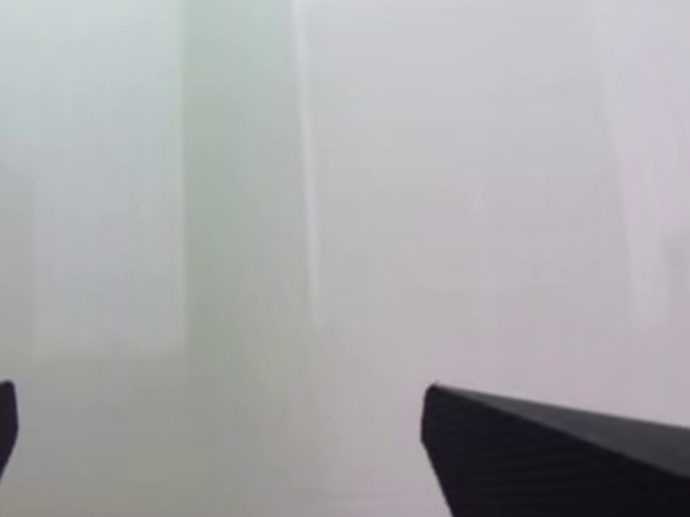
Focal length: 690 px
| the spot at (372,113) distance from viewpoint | 74.0 cm. |
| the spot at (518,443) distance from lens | 8.6 cm. |
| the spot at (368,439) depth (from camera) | 68.9 cm. |
